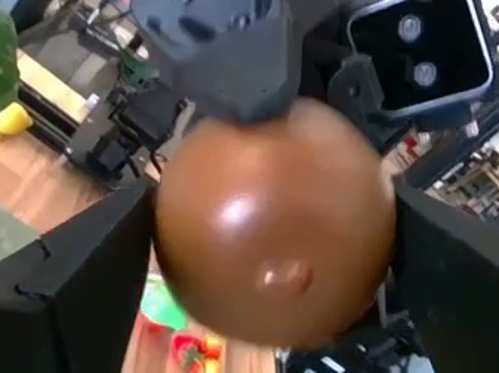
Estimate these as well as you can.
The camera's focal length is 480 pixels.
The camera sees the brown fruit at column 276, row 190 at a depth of 3.3 inches.
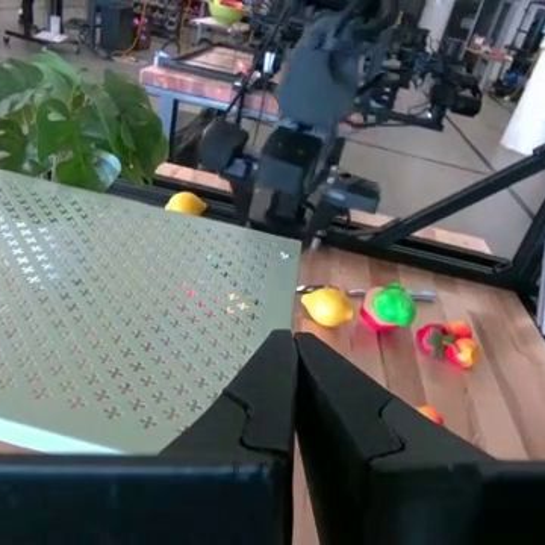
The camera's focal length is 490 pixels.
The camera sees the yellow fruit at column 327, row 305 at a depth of 21.5 inches.
